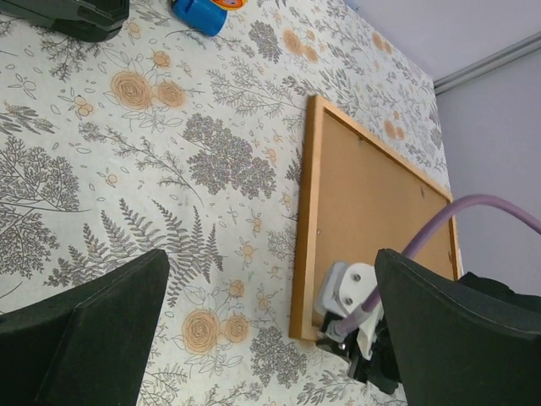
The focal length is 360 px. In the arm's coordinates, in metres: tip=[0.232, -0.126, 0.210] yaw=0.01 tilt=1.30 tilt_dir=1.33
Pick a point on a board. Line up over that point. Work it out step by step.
Board: pixel (370, 199)
Going straight down, the gripper lands at: (106, 289)
Gap right in the image ≈ 0.371 m
Gap up in the image ≈ 0.165 m
Image right, in the arm's axes = (cos(yaw), sin(yaw)) = (cos(0.01), sin(0.01)) = (1.000, 0.010)
Image up, in the arm's axes = (-sin(yaw), cos(yaw)) = (-0.010, 1.000)
Move = gap right × image right + gap up × image up = 0.371 × (1.000, 0.010) + 0.165 × (-0.010, 1.000) = (0.369, 0.169) m
Goal = tip + move = (0.232, -0.126) + (0.369, 0.169) = (0.601, 0.043) m
Distance to move = √(0.369² + 0.169²) = 0.406 m
Lined up before moving (within 0.02 m)? 0.406 ≥ 0.02, so no
